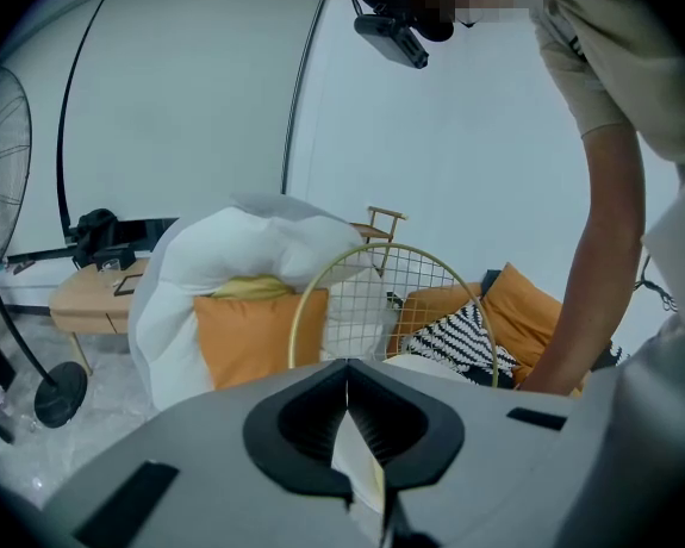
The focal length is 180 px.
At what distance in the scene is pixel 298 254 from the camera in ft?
1.50

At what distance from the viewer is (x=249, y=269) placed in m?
0.42

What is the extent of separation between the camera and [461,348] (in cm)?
54.6

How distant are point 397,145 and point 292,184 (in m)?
0.75

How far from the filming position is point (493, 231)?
0.98 m

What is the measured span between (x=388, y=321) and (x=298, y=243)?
1.531 feet

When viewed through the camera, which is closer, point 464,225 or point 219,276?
point 219,276

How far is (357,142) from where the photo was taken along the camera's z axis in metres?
0.93

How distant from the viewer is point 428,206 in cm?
141.9

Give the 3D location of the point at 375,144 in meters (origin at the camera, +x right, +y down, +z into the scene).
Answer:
(0.209, -0.815, 0.969)

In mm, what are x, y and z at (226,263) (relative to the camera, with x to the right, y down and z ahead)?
(-269, -22, 378)

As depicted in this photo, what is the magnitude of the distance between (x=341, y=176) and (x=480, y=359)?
1.16m

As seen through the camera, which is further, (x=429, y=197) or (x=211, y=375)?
(x=429, y=197)

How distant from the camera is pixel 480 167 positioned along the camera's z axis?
0.95 meters

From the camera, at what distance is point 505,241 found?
0.91 meters

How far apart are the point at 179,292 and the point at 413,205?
1530 millimetres

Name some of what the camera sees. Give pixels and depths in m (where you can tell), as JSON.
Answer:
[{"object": "orange cushion", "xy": [243, 332], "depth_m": 0.398}, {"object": "big white pillow", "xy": [238, 249], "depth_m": 0.376}, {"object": "low wooden table", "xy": [88, 297]}]

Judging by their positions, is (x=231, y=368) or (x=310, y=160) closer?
(x=231, y=368)
